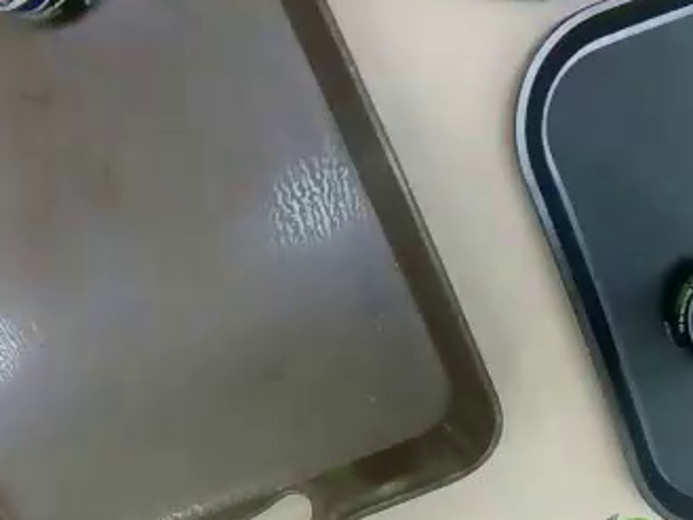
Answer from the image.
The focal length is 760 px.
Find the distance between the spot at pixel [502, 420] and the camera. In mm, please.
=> 328mm
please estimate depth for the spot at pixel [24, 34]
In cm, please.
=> 33.3cm
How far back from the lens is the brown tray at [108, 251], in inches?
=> 13.6in
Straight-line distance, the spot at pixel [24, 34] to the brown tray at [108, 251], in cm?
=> 11.3cm
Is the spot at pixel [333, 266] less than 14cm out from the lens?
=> no
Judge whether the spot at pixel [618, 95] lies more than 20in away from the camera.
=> no
